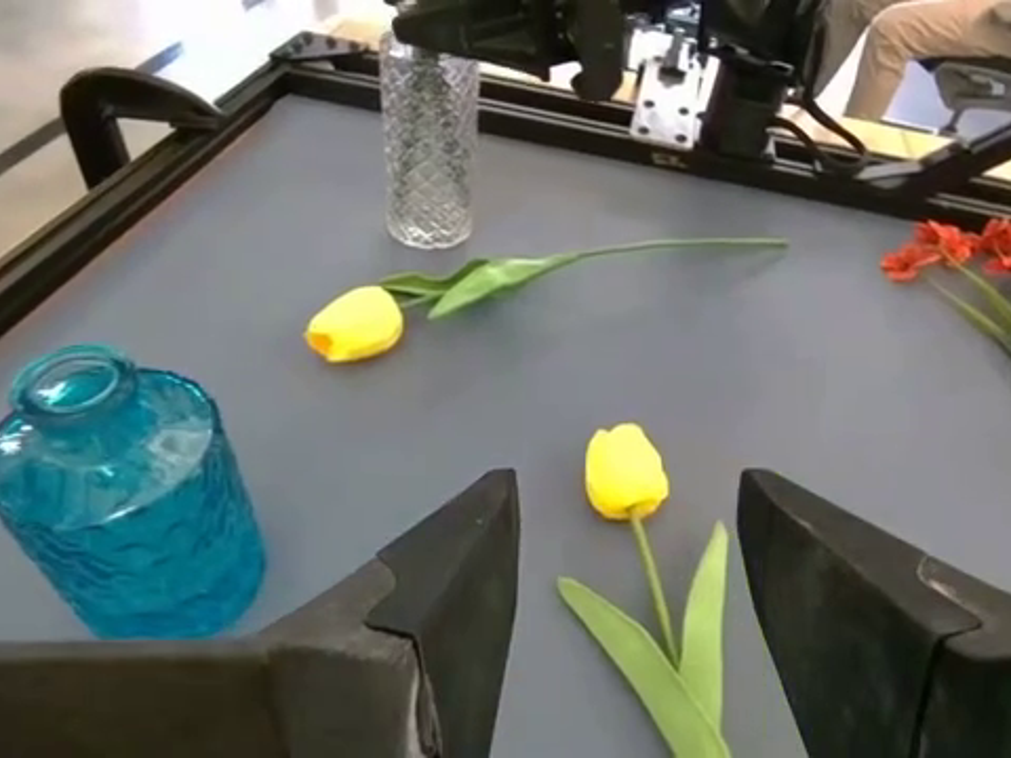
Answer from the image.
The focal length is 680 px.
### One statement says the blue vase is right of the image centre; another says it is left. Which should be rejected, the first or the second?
the first

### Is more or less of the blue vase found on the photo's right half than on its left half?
less

